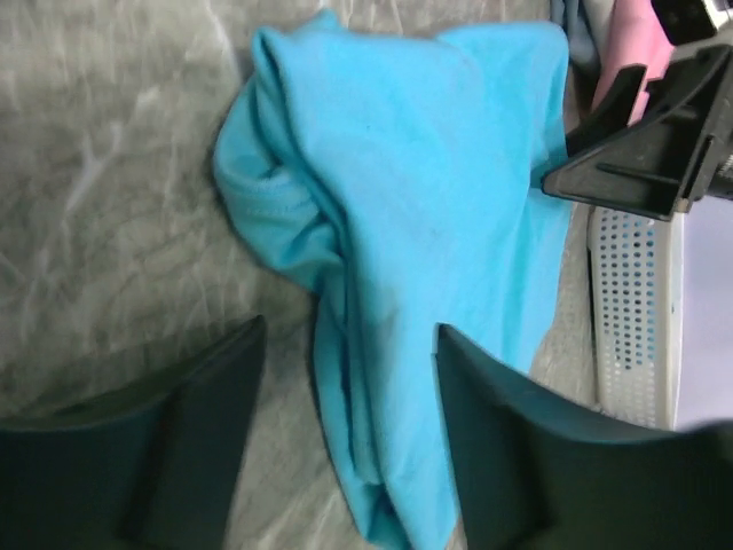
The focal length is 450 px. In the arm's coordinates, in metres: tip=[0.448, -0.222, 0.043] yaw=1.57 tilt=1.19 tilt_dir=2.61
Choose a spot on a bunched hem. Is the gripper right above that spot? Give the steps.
Bunched hem: pixel (344, 377)
Going straight down, the gripper lands at: (291, 327)
Gap right in the image ≈ 0.015 m
Gap up in the image ≈ -0.019 m
Image right, in the arm's axes = (cos(yaw), sin(yaw)) = (cos(1.57), sin(1.57)) = (0.001, 1.000)
Image up, in the arm's axes = (-sin(yaw), cos(yaw)) = (-1.000, 0.001)
Move = gap right * image right + gap up * image up = 0.015 * (0.001, 1.000) + (-0.019) * (-1.000, 0.001) = (0.019, 0.015) m
New position = tip + move = (0.448, -0.222) + (0.019, 0.015) = (0.467, -0.207) m
Distance to move = sqrt(0.019^2 + 0.015^2) = 0.024 m
Lined up (within 0.02 m)? 0.024 >= 0.02, so no
